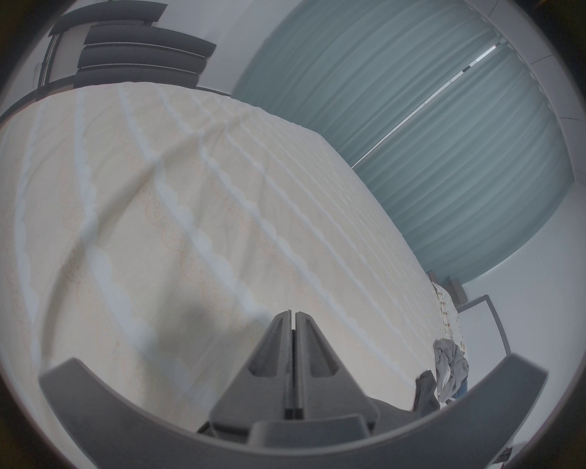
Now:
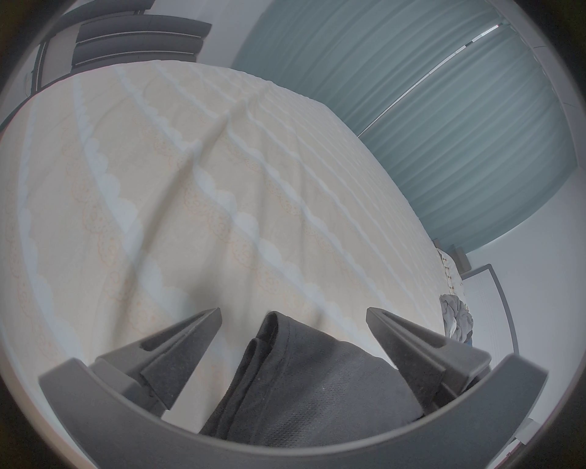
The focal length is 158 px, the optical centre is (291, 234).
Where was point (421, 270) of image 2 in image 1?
[414, 322]
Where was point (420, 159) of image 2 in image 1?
[416, 190]
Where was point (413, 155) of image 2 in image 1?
[409, 186]
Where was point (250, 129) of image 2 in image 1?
[193, 172]
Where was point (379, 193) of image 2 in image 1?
[370, 235]
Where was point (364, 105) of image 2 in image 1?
[360, 134]
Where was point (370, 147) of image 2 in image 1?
[365, 178]
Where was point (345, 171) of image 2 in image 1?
[327, 216]
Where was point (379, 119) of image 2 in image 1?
[375, 149]
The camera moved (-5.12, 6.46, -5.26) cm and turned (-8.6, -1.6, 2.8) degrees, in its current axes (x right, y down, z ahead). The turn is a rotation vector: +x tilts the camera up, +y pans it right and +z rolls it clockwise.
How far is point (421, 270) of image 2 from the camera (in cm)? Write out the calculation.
Same point in image 1: (414, 322)
Lens distortion: too large to triangulate
Estimated depth: about 42.6 cm
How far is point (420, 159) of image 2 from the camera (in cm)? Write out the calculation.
Same point in image 1: (416, 190)
Lens distortion: too large to triangulate
Estimated depth: about 103.7 cm
